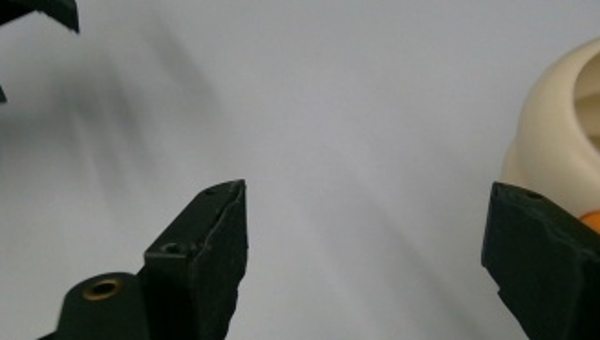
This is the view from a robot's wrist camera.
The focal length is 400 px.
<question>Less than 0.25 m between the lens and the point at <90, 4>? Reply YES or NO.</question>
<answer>NO</answer>
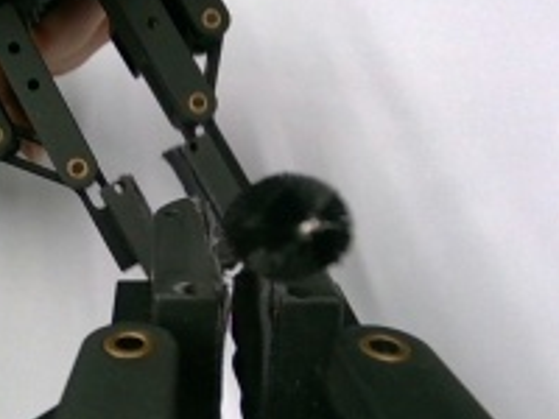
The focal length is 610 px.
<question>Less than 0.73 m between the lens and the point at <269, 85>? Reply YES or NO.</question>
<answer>YES</answer>
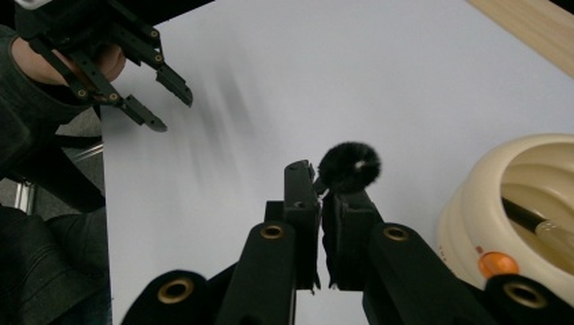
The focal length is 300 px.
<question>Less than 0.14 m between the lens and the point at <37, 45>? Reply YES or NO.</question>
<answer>NO</answer>
